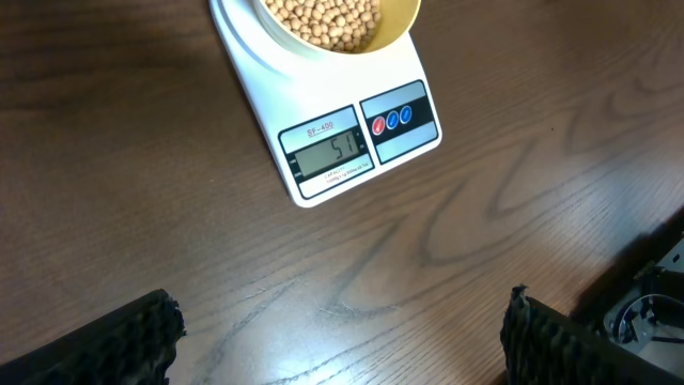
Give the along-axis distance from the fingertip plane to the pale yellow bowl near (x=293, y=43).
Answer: 17.0 cm
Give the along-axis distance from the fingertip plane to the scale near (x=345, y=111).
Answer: 20.5 cm
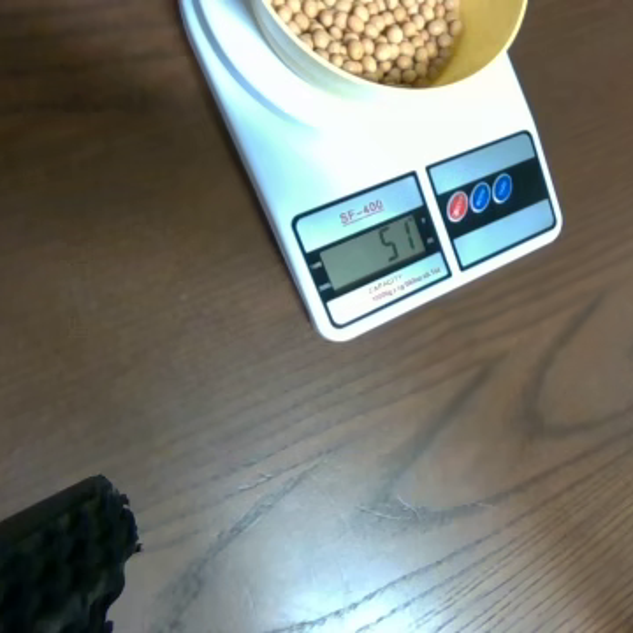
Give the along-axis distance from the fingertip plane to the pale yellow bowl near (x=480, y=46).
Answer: 20.7 cm
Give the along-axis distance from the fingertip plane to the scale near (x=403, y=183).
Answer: 20.5 cm
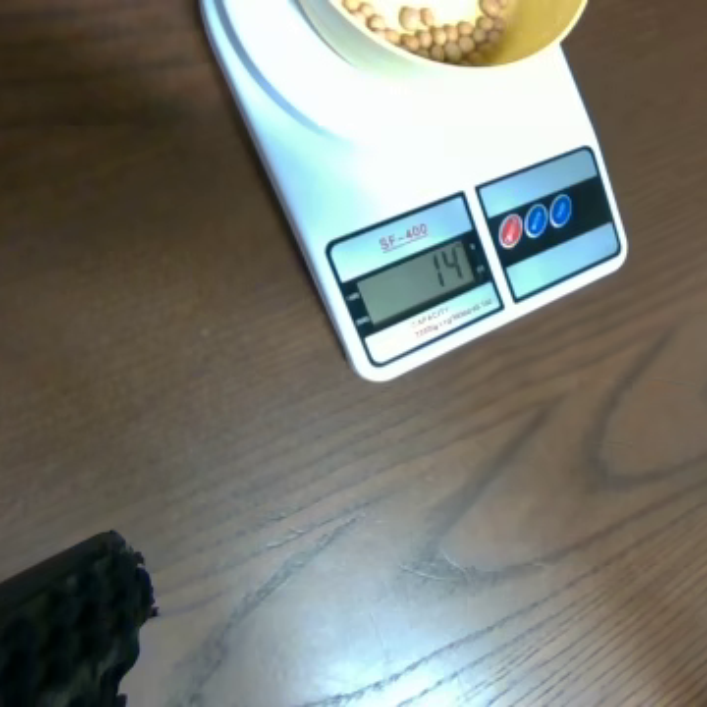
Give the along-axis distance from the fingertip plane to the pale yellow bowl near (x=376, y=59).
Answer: 17.1 cm
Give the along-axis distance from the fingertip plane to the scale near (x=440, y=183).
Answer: 20.7 cm
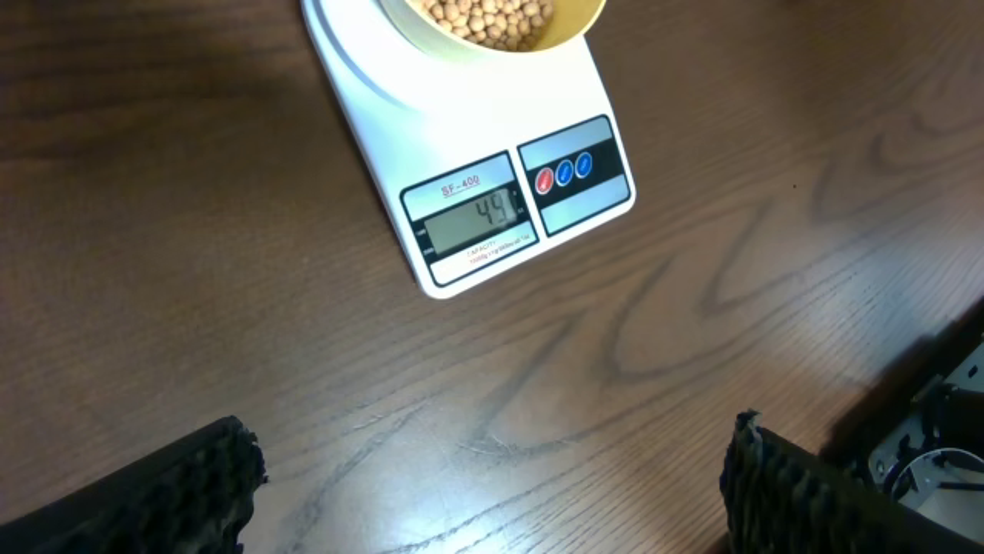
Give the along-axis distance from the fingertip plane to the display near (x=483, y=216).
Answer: 19.2 cm
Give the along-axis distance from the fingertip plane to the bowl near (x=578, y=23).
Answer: 19.2 cm
